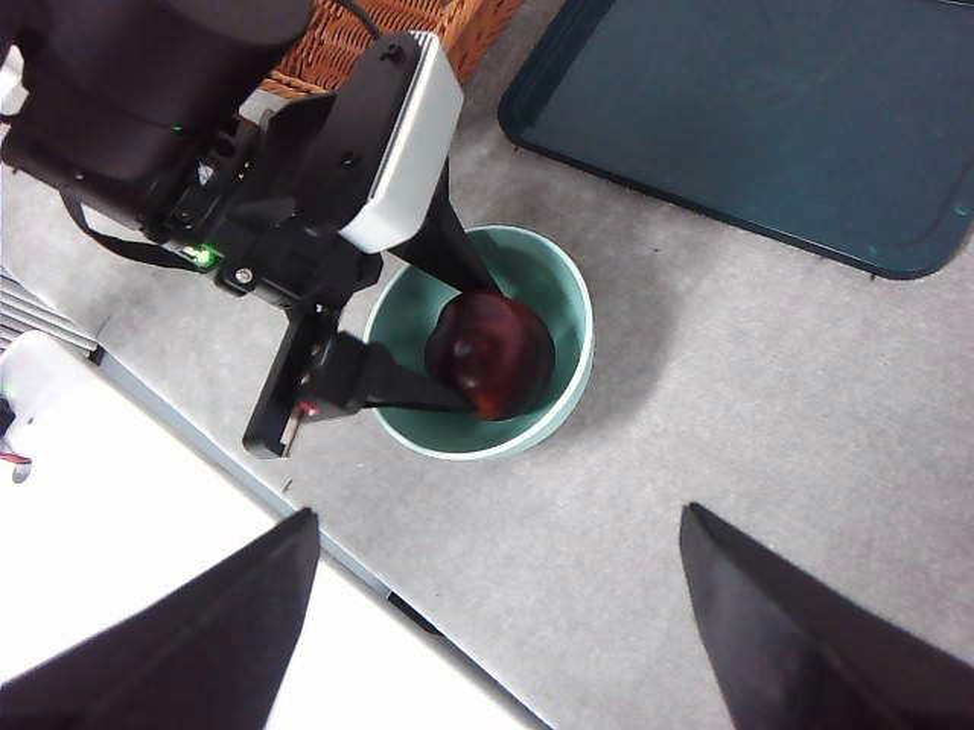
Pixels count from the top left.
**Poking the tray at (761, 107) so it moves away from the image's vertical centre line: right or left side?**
Left

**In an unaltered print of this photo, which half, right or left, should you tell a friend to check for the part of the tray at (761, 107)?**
Right

